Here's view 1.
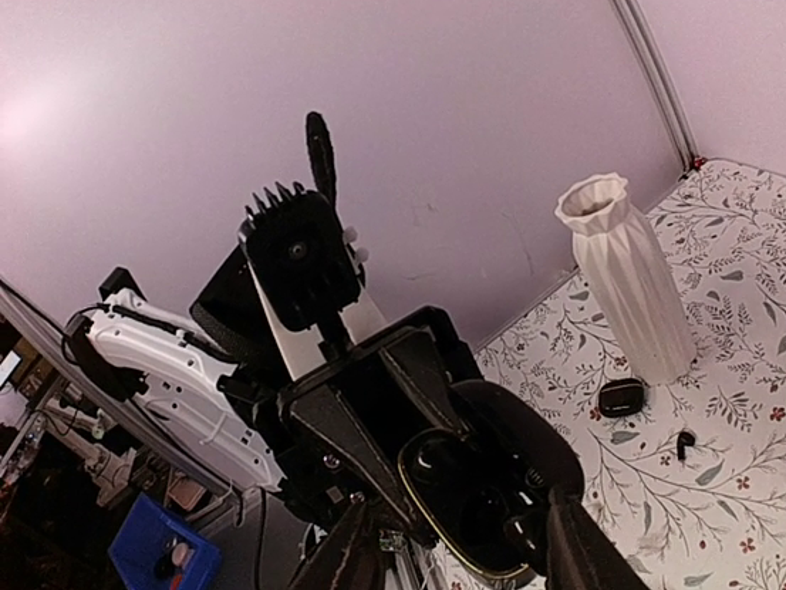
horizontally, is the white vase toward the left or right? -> Right
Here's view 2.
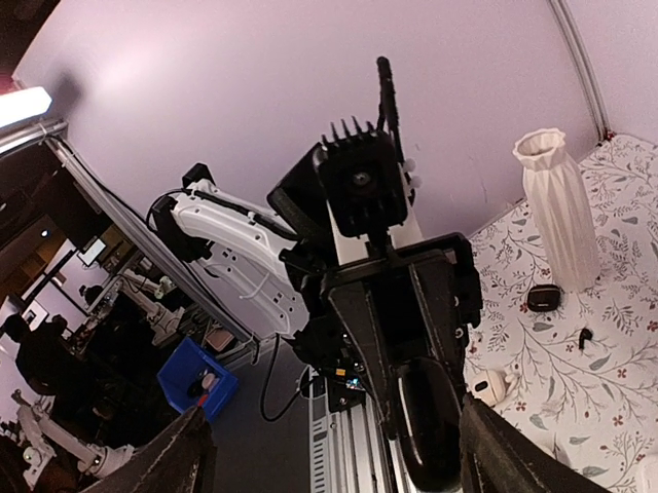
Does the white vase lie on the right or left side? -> Right
